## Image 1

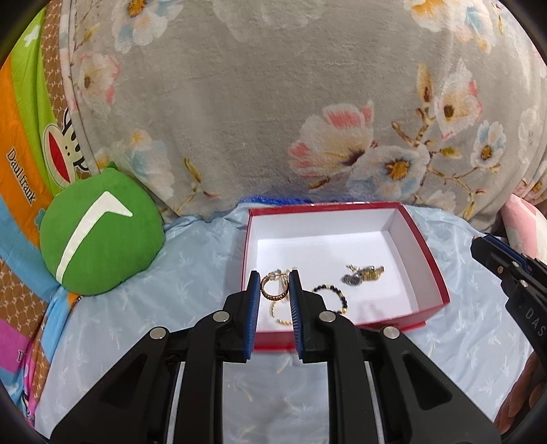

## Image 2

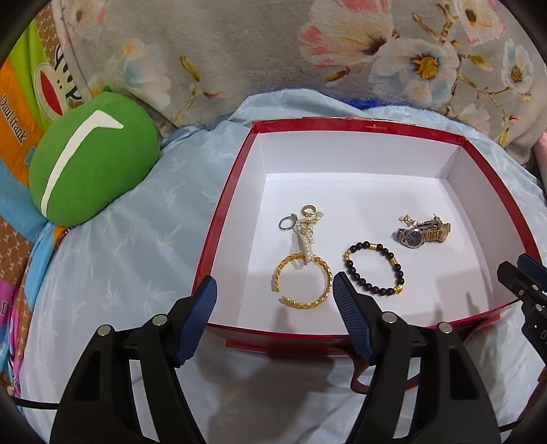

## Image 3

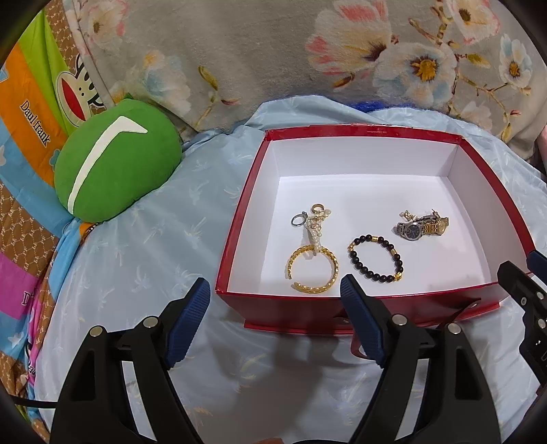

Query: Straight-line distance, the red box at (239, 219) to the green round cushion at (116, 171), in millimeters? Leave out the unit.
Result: 367
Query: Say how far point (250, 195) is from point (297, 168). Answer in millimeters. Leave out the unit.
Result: 137
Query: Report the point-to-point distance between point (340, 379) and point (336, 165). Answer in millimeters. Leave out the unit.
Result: 289
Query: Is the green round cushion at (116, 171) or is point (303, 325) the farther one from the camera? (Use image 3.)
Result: green round cushion at (116, 171)
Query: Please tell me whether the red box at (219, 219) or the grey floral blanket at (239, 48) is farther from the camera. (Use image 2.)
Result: grey floral blanket
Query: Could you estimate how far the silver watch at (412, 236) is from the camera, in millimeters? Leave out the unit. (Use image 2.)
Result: 203
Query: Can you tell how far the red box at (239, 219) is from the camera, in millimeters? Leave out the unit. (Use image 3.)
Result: 194
